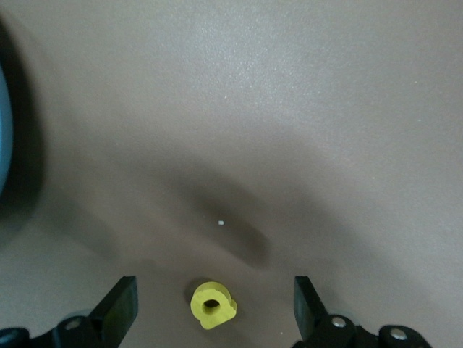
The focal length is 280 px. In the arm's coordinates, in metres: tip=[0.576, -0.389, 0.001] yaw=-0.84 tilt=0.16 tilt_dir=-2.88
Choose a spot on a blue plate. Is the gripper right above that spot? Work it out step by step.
Blue plate: pixel (5, 106)
Where the gripper would land: (217, 275)
Gap right in the image ≈ -0.099 m
Gap up in the image ≈ 0.102 m
Image right, in the arm's axes = (cos(yaw), sin(yaw)) = (cos(-0.84), sin(-0.84)) = (0.667, -0.745)
Image up, in the arm's axes = (-sin(yaw), cos(yaw)) = (0.745, 0.667)
Move = gap right * image right + gap up * image up = -0.099 * (0.667, -0.745) + 0.102 * (0.745, 0.667) = (0.010, 0.142) m
Target = tip + move = (0.576, -0.389) + (0.010, 0.142) = (0.586, -0.247) m
Distance to move = sqrt(0.010^2 + 0.142^2) = 0.142 m
Lined up (within 0.02 m)? 0.142 >= 0.02, so no
